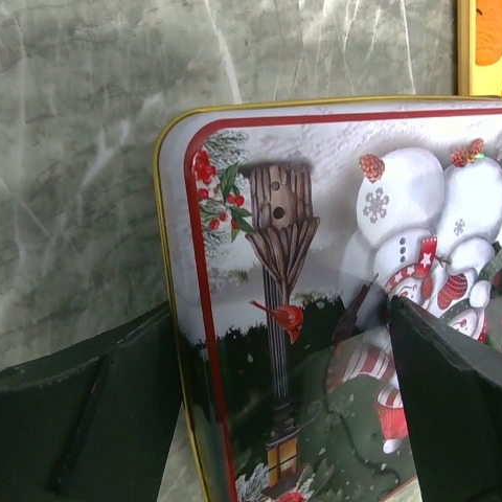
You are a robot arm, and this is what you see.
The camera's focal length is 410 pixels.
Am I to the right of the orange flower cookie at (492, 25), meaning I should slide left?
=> no
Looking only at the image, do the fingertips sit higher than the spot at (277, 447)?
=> Yes.
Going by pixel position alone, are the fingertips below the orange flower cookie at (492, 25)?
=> Yes.
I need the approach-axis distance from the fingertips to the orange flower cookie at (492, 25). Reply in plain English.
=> In the gripper's forward direction, the gap from the tips to the orange flower cookie at (492, 25) measures 18.1 cm.
